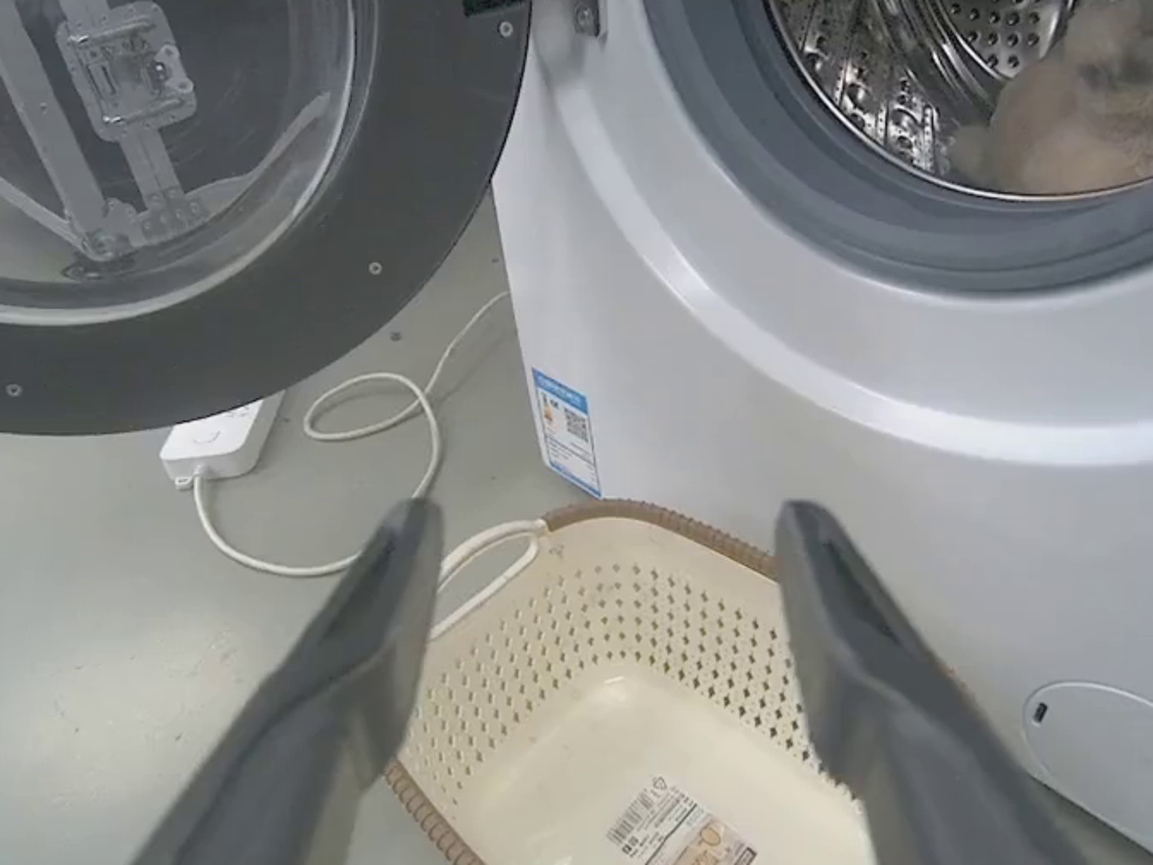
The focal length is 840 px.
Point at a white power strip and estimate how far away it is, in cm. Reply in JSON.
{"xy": [211, 452], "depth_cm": 86.6}
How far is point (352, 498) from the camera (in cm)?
82.7
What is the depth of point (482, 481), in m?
0.823
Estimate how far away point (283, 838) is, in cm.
6.7
